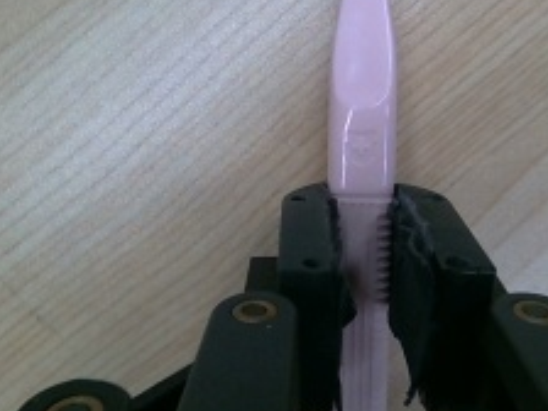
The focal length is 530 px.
Query: Is distance camera to the pale pink plastic toothbrush at (360, 138) smaller than 13 cm? Return a boolean.
Result: True
Query: Is distance camera to the spot at pixel (346, 47) smaller than 5.2 cm? Return a boolean.
Result: False
Query: Is distance camera to the spot at pixel (441, 248) smaller than 4.2 cm? Return a boolean.
Result: False
Query: Is distance camera to the spot at pixel (453, 111) smaller than 16 cm? Return a boolean.
Result: True
Query: Is distance camera to the spot at pixel (270, 179) smaller than 5 cm? Return a boolean.
Result: False
Query: Is distance camera to the spot at pixel (128, 179) smaller than 30 cm? Return a boolean.
Result: True
Query: How far does the camera sit from the spot at pixel (436, 118), in centimetres? Just the number.
Result: 10.8
Query: Quick one: depth of the spot at pixel (385, 59), in centimetres? Just the number.
Result: 8.8
